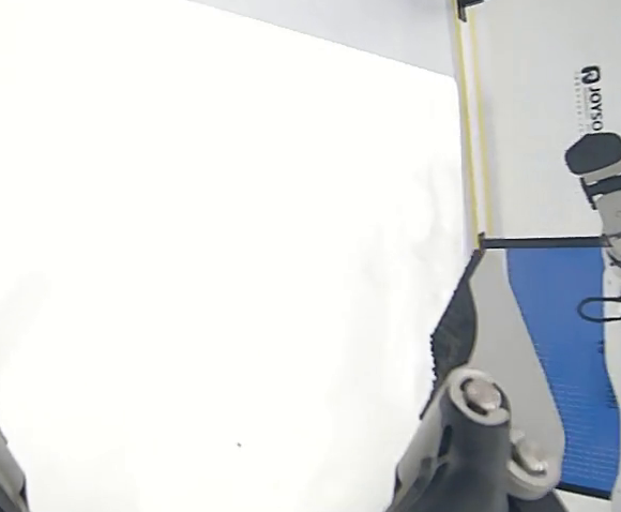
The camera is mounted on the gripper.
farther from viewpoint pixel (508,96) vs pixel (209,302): pixel (508,96)
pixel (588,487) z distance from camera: 3268 millimeters
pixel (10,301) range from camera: 217 millimeters
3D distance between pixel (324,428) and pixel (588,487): 3384 millimeters
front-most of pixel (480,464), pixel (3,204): pixel (480,464)
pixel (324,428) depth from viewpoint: 507 millimeters
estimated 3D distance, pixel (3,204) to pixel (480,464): 216 millimeters
